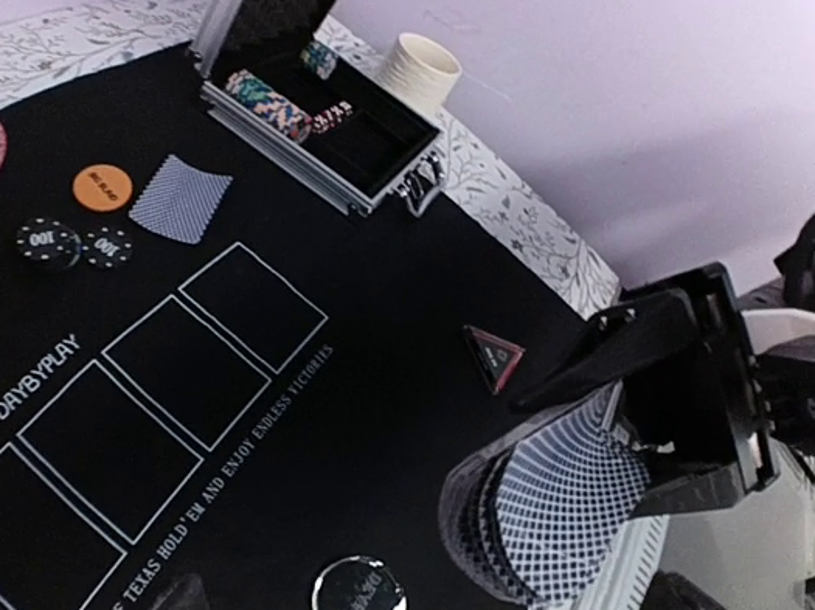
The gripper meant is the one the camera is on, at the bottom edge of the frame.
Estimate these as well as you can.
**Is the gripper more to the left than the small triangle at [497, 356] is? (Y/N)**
Y

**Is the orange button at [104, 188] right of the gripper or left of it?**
Left

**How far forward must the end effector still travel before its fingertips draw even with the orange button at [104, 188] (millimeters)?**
Approximately 303 mm

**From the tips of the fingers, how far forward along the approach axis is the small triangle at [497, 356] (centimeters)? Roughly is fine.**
Approximately 37 cm

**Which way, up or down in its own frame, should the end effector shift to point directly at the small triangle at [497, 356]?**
Down

